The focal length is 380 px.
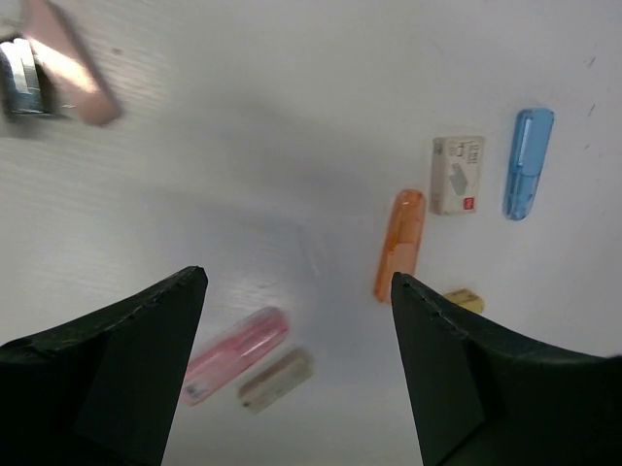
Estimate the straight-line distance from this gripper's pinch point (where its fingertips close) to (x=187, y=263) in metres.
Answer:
0.112

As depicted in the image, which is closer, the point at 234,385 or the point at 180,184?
the point at 180,184

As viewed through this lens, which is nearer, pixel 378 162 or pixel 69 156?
pixel 69 156

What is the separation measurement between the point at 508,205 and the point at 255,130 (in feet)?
0.678

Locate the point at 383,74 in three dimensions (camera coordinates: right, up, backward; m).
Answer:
(0.046, 0.103, -0.241)

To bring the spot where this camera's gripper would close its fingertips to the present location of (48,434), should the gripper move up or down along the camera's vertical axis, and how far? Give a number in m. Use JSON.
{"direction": "down", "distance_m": 0.018}

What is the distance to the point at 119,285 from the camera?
0.226 m

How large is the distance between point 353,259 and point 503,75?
0.556ft

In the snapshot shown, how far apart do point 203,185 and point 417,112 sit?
14.8cm

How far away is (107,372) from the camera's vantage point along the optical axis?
0.266 ft

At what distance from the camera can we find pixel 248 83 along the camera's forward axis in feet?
0.713

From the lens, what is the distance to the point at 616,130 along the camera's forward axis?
1.046 ft

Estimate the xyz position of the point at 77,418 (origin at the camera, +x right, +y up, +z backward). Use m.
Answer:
(-0.044, -0.035, -0.071)

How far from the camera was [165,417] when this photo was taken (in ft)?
0.374

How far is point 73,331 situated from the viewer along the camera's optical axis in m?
0.085

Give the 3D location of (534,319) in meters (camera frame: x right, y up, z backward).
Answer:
(0.208, -0.078, -0.353)

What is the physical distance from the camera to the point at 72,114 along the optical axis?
195 millimetres

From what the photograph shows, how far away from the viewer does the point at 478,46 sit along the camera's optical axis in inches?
10.09

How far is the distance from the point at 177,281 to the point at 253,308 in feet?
0.442

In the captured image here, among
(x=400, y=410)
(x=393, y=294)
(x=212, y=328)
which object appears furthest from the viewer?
(x=400, y=410)

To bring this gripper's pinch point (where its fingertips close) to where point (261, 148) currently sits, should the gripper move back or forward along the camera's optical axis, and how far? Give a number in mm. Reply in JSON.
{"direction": "forward", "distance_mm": 81}

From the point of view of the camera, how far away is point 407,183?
26.9cm

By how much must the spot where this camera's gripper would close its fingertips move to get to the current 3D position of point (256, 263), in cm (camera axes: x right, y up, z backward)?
(-3.0, -0.1, -10.1)

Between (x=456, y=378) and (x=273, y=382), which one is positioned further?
(x=273, y=382)

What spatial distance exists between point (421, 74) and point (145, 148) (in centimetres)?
17.8

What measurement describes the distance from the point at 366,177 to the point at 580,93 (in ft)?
0.629

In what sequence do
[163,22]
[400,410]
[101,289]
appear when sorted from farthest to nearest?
[400,410] → [101,289] → [163,22]
